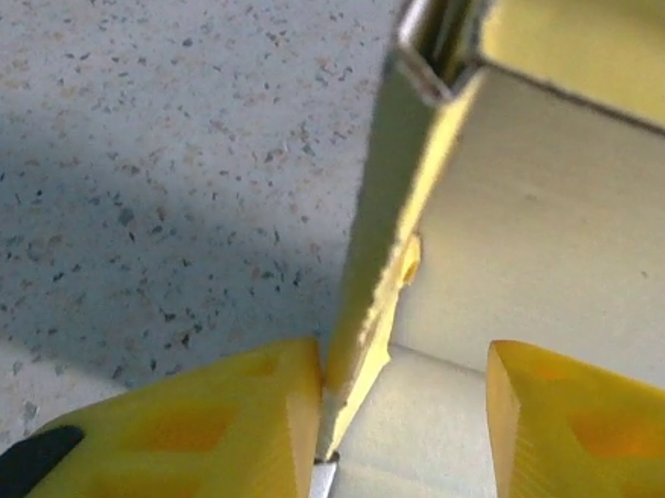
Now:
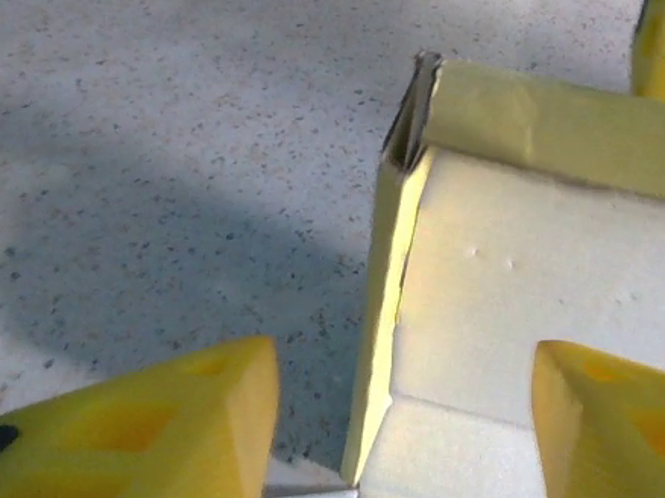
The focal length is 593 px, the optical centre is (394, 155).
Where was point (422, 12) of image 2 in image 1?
out of view
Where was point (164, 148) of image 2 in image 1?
out of view
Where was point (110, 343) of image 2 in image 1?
[54, 171]
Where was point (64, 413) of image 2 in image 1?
on the gripper
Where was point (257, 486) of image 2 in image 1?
on the gripper
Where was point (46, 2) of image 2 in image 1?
out of view
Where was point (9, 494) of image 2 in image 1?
on the gripper
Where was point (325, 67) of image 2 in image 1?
out of view
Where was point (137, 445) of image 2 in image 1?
on the gripper
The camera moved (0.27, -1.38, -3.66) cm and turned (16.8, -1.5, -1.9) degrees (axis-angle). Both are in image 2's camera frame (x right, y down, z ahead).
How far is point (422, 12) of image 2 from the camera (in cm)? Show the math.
Same point in image 1: out of view, so can't triangulate
Depth by eye ≈ 37.8 cm
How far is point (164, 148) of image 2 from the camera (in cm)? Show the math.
Same point in image 1: out of view, so can't triangulate
Depth by eye ≈ 26.6 cm
